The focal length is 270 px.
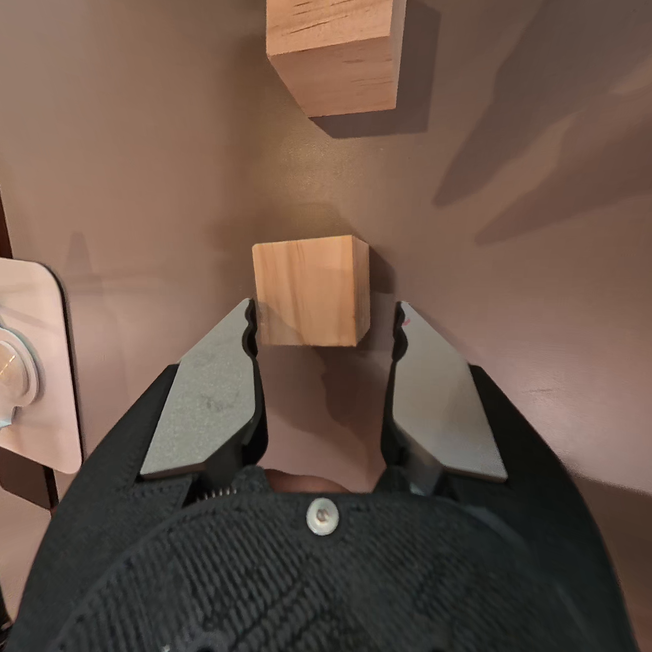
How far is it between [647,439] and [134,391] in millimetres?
359

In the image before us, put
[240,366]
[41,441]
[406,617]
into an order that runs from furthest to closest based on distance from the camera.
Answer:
[41,441] > [240,366] > [406,617]

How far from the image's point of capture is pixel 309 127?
16.2cm

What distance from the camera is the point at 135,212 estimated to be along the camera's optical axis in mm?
210

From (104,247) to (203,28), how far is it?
0.17 m

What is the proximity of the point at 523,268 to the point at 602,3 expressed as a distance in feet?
0.37

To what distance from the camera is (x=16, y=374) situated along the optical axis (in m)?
0.28

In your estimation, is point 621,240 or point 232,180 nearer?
point 621,240

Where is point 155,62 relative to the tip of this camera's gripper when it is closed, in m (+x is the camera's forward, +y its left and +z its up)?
(0.029, 0.113, 0.160)

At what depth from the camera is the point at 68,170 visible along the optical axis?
221mm

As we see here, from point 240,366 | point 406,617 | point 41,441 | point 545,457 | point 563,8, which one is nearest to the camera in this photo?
point 406,617

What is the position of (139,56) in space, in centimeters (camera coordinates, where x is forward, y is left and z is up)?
(18.4, 12.6, 18.1)

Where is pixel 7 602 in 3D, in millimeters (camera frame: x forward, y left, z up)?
(424, 493, -429)

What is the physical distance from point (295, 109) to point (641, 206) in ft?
0.60

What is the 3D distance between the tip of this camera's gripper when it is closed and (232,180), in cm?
10.8

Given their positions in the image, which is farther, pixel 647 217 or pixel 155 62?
pixel 155 62

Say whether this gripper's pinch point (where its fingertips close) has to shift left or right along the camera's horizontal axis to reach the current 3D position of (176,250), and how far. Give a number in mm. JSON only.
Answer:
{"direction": "left", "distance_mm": 113}

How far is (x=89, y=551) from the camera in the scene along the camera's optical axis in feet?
0.16

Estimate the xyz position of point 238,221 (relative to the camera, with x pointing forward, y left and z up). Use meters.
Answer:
(0.187, 0.060, 0.072)

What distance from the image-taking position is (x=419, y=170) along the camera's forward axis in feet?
0.49

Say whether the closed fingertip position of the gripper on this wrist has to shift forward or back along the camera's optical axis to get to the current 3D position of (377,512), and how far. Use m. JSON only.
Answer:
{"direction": "back", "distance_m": 0.102}

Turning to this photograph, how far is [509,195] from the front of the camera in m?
0.14

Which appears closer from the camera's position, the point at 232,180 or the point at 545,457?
the point at 545,457

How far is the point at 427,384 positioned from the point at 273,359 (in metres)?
0.14

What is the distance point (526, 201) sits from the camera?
139 millimetres

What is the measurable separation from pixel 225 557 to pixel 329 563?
0.056ft

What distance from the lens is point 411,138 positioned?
0.485ft
